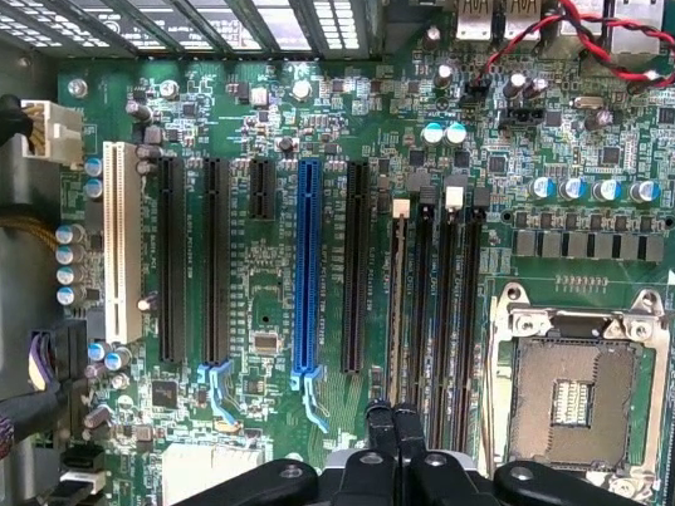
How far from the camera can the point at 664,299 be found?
0.663 ft

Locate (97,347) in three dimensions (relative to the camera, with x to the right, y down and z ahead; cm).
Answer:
(-10.7, 4.2, 22.1)

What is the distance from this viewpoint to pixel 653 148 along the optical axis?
0.655 ft

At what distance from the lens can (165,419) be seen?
22.9cm

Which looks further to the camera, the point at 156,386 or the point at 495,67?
the point at 156,386

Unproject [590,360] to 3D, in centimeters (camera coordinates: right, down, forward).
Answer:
(10.7, 4.6, 20.5)

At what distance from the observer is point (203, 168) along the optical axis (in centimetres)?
21.9

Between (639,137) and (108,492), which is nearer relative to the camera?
(639,137)

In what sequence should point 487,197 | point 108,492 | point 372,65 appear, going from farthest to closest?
point 108,492 → point 372,65 → point 487,197

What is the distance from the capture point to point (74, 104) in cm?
22.3

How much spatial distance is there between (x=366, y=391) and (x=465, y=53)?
149 millimetres

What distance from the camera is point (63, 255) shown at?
21.9 cm

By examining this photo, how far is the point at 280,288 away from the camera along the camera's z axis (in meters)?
0.22

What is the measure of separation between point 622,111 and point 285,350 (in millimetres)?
174

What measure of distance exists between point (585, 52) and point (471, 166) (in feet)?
0.20

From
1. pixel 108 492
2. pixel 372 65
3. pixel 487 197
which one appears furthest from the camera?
pixel 108 492

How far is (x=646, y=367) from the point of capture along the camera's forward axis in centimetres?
20.4

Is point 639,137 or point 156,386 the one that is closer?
point 639,137

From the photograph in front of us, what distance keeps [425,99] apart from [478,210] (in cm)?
5.3

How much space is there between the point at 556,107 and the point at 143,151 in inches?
6.75

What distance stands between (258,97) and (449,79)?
0.08 meters

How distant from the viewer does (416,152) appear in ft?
0.69

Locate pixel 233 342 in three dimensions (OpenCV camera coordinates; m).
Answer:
(-0.047, 0.040, 0.223)
